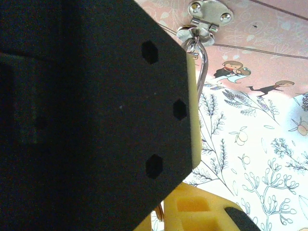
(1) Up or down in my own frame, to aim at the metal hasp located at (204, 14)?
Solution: up
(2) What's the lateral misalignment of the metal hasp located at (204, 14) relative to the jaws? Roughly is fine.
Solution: 0.03 m to the right
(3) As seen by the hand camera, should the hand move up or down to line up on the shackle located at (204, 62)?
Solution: up
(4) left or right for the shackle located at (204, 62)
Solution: right
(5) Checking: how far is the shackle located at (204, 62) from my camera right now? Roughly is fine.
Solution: 0.12 m
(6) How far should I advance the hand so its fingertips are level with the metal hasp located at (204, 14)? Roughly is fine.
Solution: 0.06 m
